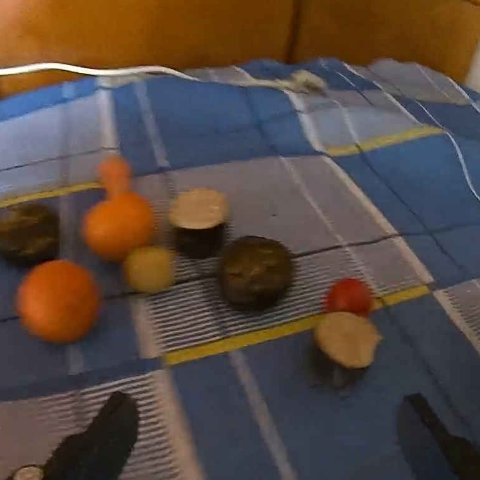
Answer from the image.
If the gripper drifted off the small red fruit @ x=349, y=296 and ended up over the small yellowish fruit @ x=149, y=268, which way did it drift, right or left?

left

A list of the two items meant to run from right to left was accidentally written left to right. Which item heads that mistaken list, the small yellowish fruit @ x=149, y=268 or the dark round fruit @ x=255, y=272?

the small yellowish fruit

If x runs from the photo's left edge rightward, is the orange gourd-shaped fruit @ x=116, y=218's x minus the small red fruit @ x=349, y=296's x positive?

no

